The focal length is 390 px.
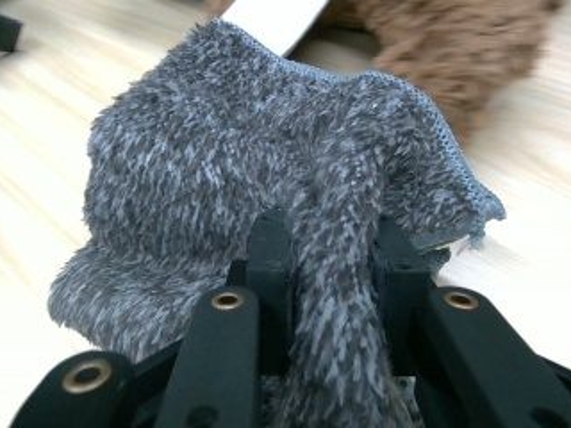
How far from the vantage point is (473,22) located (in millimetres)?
161

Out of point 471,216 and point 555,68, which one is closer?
point 471,216

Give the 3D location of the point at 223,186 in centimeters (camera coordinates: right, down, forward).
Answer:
(-1.9, -0.9, 12.0)

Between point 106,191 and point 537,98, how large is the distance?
0.221 metres

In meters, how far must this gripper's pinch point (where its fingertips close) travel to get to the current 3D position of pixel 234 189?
0.029

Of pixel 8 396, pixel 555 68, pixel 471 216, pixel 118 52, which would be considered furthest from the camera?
pixel 118 52

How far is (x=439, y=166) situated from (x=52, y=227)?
17.5 cm

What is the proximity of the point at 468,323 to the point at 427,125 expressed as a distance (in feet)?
0.205

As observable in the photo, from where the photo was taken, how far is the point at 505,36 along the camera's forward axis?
0.514ft

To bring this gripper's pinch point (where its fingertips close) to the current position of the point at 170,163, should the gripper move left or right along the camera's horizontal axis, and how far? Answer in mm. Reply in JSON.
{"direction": "left", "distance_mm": 46}

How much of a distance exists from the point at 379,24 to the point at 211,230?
0.138 m

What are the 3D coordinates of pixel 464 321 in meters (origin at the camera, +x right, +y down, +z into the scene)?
(0.030, 0.018, 0.064)

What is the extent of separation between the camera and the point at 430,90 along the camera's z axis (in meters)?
0.161

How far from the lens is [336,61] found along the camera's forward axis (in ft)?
0.790

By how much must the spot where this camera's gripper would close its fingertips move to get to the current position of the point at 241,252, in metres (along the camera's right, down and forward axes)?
(-0.022, 0.005, 0.004)

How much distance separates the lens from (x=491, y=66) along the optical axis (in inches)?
6.12

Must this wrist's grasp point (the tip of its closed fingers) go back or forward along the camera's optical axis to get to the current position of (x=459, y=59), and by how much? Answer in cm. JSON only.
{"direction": "forward", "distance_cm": 4.6}

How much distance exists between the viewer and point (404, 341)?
0.076 meters

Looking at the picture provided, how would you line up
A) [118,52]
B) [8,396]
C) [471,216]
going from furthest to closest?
[118,52] > [8,396] > [471,216]

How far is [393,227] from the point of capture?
9.0 cm

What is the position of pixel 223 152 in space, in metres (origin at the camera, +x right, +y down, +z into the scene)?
(-0.020, -0.020, 0.126)

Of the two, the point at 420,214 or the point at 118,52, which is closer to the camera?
the point at 420,214

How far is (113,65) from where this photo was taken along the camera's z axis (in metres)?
0.260

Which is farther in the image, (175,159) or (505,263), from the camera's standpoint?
(505,263)

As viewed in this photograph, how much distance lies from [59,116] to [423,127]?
21.8cm

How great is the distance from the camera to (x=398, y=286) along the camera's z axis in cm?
7.4

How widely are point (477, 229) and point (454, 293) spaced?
0.156ft
